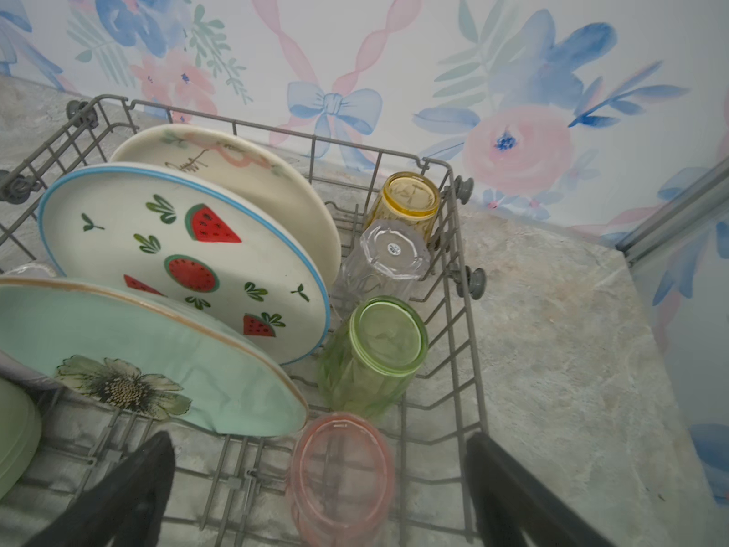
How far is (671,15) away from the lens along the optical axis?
0.357m

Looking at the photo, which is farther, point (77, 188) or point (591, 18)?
point (591, 18)

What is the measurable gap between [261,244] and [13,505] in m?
0.275

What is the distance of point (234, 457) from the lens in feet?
0.823

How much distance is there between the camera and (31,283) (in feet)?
0.389

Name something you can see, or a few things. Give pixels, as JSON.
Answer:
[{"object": "translucent pink tumbler", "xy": [339, 473]}]

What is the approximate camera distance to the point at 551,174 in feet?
1.618

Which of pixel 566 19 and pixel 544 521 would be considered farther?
pixel 566 19

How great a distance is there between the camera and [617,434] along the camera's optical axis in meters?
0.353

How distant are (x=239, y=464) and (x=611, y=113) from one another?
555mm

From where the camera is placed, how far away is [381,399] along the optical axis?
0.822 ft

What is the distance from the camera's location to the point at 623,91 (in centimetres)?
40.9

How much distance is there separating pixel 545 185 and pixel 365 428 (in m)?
0.462

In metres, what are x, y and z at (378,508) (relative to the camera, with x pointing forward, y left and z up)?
(0.178, -0.007, -0.126)

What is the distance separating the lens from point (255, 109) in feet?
1.546

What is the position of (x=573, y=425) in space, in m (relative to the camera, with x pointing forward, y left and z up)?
(0.347, -0.209, -0.144)

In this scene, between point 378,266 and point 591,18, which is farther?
point 591,18

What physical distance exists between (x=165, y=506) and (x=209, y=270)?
0.536 ft
